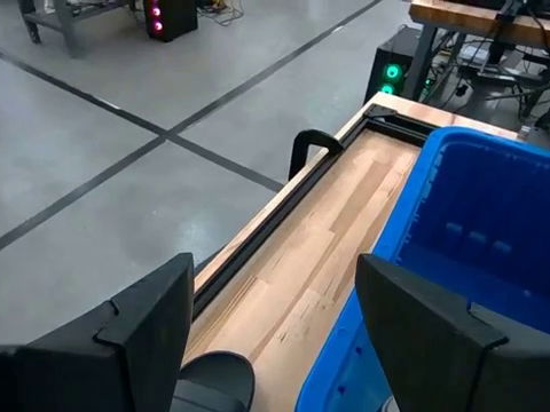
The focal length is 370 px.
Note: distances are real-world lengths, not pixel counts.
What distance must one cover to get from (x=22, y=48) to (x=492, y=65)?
3854 millimetres

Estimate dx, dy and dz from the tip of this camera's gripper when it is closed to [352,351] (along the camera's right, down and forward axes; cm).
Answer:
(5.3, 8.4, 15.8)

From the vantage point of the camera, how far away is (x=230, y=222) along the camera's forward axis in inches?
72.83

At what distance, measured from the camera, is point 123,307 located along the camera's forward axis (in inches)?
2.72

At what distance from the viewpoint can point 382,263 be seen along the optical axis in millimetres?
98

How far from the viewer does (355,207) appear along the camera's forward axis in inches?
26.24

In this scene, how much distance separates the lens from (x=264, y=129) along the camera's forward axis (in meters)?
2.468

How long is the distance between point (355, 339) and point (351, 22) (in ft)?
14.194

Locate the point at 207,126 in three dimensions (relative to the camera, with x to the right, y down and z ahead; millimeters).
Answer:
(-452, -533, 2467)

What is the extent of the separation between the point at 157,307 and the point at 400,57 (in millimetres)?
2333

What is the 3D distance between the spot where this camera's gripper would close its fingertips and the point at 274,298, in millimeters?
429

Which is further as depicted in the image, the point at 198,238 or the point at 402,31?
the point at 402,31

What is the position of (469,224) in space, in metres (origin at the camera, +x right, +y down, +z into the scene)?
(0.275, 0.027, 0.547)

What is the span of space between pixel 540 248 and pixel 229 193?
1603 millimetres

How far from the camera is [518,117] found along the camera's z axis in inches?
109.53

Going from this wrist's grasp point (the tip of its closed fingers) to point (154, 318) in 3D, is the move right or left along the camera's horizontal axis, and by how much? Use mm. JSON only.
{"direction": "left", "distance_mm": 25}

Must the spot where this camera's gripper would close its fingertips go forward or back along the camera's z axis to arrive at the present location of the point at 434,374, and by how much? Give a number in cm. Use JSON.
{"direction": "back", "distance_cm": 3.7}

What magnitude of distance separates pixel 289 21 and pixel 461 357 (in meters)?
4.355

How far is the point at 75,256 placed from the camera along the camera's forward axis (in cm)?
163.3

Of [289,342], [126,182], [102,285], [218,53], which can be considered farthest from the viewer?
[218,53]

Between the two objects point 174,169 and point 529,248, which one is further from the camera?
point 174,169

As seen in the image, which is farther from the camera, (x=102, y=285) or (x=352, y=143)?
(x=102, y=285)

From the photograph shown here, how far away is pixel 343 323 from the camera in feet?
0.908

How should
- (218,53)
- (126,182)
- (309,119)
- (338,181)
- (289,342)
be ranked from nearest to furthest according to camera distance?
(289,342)
(338,181)
(126,182)
(309,119)
(218,53)

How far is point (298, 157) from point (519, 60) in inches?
117.81

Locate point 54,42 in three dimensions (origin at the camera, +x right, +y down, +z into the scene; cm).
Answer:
(-204.5, -151.6, 328.7)

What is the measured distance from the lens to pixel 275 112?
2632 mm
